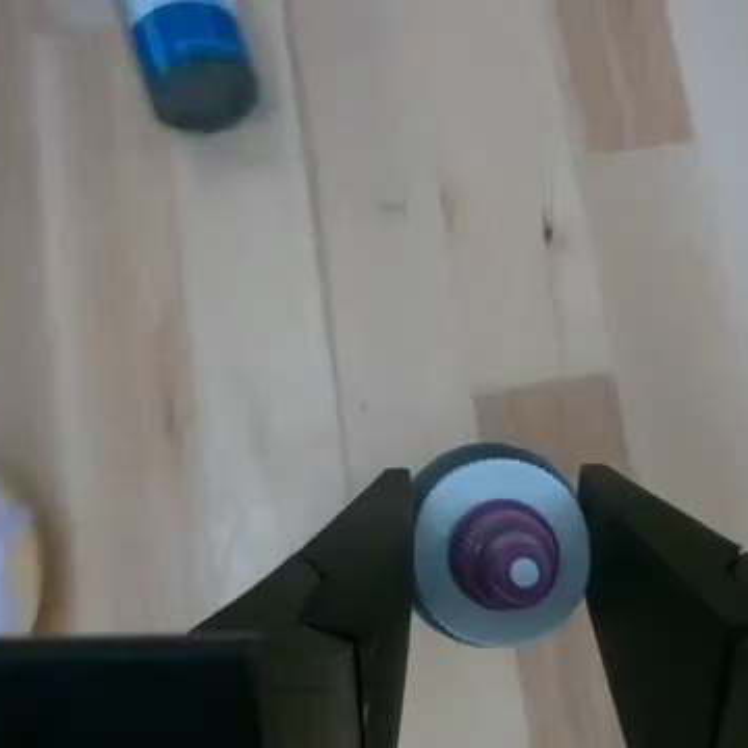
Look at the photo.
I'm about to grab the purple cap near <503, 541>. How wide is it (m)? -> 0.015 m.
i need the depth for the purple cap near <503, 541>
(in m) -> 0.091 m.
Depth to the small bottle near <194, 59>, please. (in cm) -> 19.6 cm.
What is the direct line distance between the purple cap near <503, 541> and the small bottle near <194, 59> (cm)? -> 17.6 cm.
